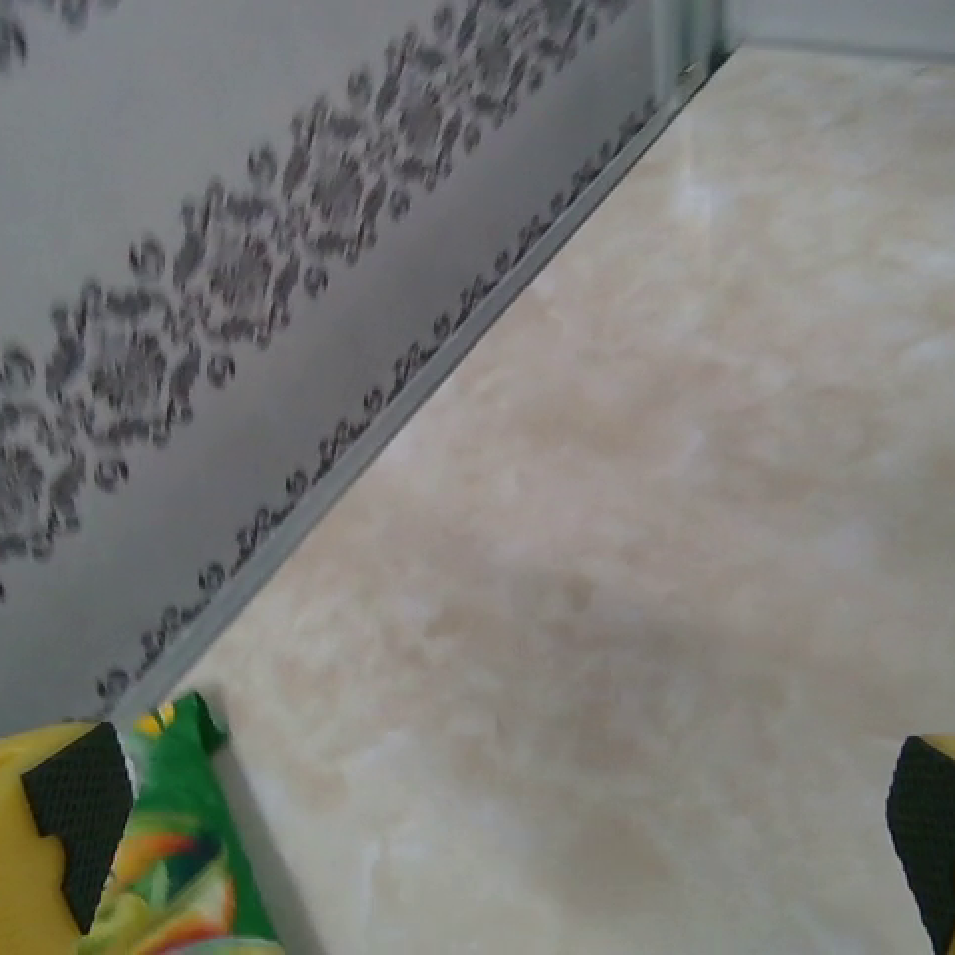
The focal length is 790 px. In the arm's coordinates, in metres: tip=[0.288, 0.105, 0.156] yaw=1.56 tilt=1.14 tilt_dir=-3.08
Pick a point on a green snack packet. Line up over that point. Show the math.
Green snack packet: at (178, 836)
Where the gripper would land: below the image
Gap right in the image ≈ -0.115 m
Gap up in the image ≈ 0.029 m
Image right, in the arm's axes = (cos(yaw), sin(yaw)) = (cos(1.56), sin(1.56)) = (0.011, 1.000)
Image up, in the arm's axes = (-sin(yaw), cos(yaw)) = (-1.000, 0.011)
Move = gap right * image right + gap up * image up = -0.115 * (0.011, 1.000) + 0.029 * (-1.000, 0.011) = (-0.030, -0.115) m
Target = tip + move = (0.288, 0.105) + (-0.030, -0.115) = (0.258, -0.010) m
Distance to move = sqrt((-0.030)^2 + (-0.115)^2) = 0.119 m
Already lined up (within 0.02 m)? 0.119 >= 0.02, so no
